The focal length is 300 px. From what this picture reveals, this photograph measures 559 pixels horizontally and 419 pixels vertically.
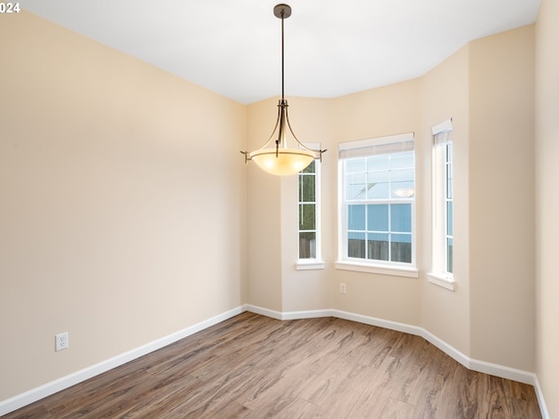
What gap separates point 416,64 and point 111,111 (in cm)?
296

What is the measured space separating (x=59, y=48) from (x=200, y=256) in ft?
7.44

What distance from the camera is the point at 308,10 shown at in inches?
85.6

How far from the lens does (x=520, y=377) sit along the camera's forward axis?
2321 millimetres

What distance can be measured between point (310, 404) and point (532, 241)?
2.13 meters

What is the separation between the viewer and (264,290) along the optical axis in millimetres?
3952

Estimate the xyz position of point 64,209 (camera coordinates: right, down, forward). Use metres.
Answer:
(-1.70, 0.00, 2.40)

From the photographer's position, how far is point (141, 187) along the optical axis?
293cm

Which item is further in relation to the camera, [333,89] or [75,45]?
[333,89]

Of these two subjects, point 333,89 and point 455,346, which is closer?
point 455,346

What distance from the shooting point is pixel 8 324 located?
2.12 meters

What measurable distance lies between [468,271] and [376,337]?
1.23m

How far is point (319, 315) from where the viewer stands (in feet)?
12.5

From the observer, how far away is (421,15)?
2.21 meters

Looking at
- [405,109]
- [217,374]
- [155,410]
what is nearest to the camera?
[155,410]

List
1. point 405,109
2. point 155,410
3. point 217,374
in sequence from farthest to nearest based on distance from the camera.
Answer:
point 405,109
point 217,374
point 155,410

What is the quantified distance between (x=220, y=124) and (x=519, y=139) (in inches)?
121

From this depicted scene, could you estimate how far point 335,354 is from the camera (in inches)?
112

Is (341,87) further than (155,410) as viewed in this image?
Yes

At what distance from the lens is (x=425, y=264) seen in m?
3.15

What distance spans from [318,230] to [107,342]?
2512mm

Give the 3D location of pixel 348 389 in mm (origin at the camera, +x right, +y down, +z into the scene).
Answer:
(547, 1410, 2303)

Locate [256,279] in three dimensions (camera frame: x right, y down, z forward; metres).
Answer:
(-0.31, 0.96, 4.03)
